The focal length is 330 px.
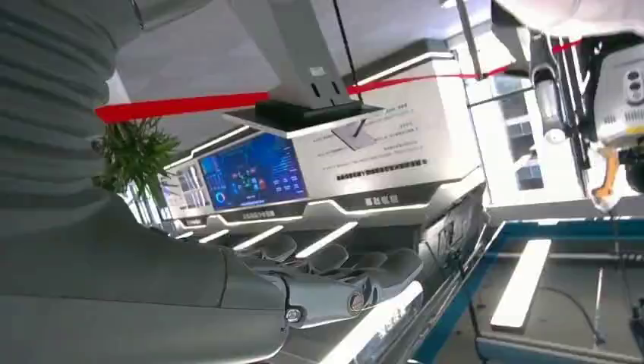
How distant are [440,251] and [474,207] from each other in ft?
2.80

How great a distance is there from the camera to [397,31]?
158.39 inches

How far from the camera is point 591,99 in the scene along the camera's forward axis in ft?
4.43

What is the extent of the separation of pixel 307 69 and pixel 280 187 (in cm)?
547.9

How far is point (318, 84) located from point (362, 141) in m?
1.27

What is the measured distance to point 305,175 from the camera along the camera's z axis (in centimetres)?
646.8

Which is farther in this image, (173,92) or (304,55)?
(173,92)

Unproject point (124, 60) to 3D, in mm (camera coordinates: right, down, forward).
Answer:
(-1591, -994, 2612)

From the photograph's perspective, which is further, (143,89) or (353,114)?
(143,89)

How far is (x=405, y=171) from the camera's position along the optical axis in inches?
212.55

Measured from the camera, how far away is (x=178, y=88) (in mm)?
3755

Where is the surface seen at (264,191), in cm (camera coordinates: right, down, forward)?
(-116.4, 15.3, 661.7)

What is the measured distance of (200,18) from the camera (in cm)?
231.3

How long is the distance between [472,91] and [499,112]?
0.56 metres

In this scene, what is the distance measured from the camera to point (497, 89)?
5319mm

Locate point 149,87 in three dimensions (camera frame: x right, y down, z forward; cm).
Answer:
(-182.6, -101.7, 343.9)

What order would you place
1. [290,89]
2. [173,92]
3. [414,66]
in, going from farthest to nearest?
[414,66] → [173,92] → [290,89]

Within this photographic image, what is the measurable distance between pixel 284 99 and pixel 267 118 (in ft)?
0.28

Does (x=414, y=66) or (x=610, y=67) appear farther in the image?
(x=414, y=66)

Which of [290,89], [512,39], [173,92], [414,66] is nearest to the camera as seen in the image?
[290,89]

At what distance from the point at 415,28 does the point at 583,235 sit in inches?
118.59

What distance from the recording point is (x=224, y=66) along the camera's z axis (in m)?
3.49

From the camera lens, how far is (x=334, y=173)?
20.207ft
